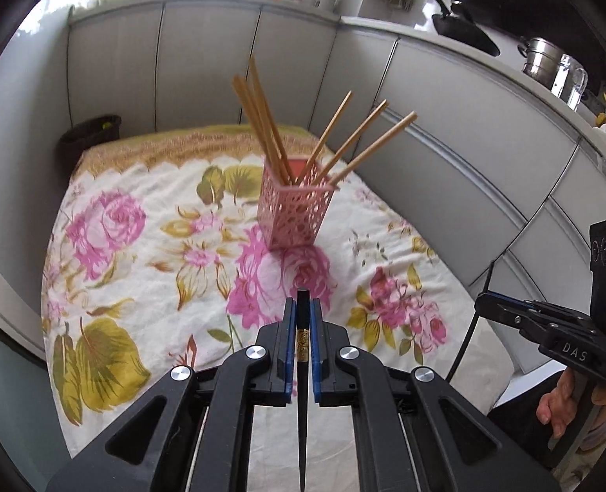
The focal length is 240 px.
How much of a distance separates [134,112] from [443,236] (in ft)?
4.261

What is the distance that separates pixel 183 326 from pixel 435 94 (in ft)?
2.977

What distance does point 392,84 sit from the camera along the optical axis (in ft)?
2.397

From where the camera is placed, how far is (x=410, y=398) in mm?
62

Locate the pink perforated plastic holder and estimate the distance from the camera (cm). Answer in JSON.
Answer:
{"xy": [294, 211], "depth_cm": 28.4}

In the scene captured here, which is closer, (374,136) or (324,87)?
(374,136)

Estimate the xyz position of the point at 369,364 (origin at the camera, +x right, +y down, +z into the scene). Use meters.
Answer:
(0.022, 0.040, 0.072)

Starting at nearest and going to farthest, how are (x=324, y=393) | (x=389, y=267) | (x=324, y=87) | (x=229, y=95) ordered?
(x=324, y=393)
(x=389, y=267)
(x=229, y=95)
(x=324, y=87)

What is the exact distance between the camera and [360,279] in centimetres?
31.9

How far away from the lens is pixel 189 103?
81.9cm

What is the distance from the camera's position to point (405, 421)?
60 mm

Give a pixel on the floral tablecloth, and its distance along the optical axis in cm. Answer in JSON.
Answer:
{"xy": [120, 273], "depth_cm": 23.4}

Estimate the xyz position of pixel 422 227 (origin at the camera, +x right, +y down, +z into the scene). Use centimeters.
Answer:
(44.4, -7.1, 82.4)

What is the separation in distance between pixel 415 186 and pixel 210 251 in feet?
2.517

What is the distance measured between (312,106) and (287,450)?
4.488 ft

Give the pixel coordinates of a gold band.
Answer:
(304, 346)

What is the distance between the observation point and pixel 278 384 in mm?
68

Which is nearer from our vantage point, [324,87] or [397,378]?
[397,378]

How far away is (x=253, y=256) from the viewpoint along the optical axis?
1.010 feet

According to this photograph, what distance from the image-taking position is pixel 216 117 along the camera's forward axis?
3.097 ft
